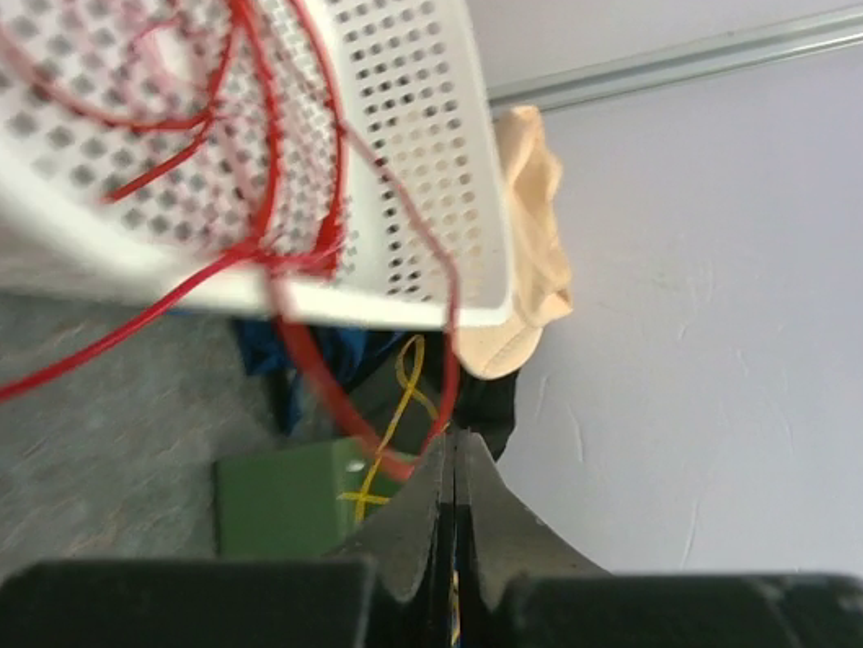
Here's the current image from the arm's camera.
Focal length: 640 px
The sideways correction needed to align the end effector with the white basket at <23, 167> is 6.2 centimeters left.
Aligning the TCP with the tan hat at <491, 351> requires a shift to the right.
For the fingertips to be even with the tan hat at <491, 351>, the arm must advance 24.8 centimeters.
